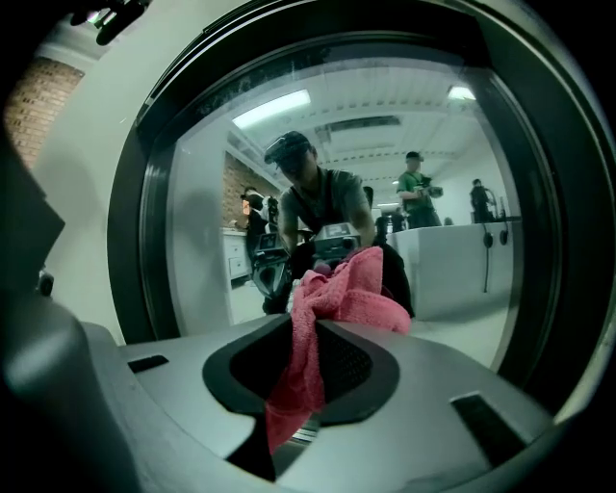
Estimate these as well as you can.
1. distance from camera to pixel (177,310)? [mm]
approximately 364 millimeters
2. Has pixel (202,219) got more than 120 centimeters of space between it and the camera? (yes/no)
no
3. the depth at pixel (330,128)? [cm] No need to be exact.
approximately 229 centimeters
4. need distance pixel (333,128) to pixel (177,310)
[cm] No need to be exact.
approximately 323 centimeters
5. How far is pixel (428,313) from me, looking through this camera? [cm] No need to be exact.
approximately 66 centimeters
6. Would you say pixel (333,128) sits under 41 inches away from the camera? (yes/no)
no
